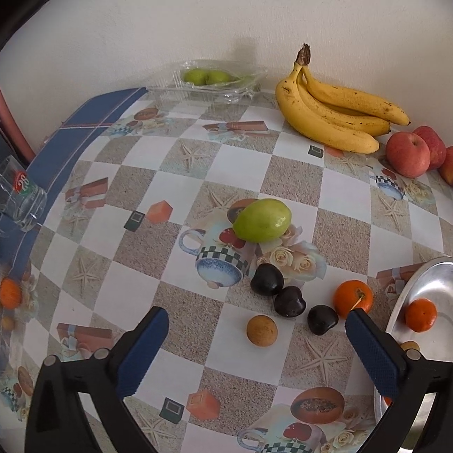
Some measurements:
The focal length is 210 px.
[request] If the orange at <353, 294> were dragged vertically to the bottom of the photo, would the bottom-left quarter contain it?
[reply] no
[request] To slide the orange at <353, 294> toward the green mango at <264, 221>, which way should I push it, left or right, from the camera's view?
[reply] left
